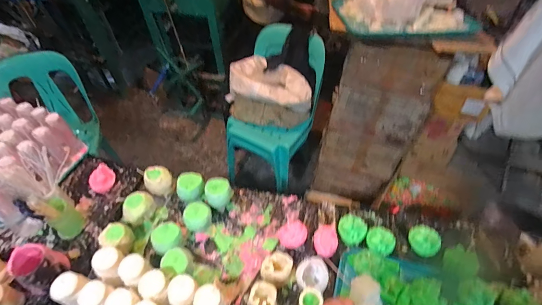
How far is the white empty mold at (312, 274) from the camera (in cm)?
72.7
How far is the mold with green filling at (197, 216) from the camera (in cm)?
82.7
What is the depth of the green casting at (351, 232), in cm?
79.6
